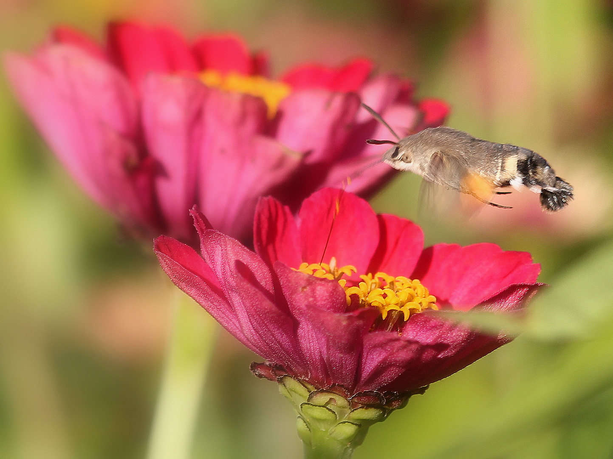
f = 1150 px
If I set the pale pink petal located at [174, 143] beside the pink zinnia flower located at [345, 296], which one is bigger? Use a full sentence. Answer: Between the pale pink petal located at [174, 143] and the pink zinnia flower located at [345, 296], the physically larger object is the pink zinnia flower.
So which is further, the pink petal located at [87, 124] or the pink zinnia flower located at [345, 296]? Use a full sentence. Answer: Of the pink petal located at [87, 124] and the pink zinnia flower located at [345, 296], the one sitting further away is the pink petal.
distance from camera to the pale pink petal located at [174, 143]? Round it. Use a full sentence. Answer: The camera is separated from the pale pink petal located at [174, 143] by 20 centimetres.
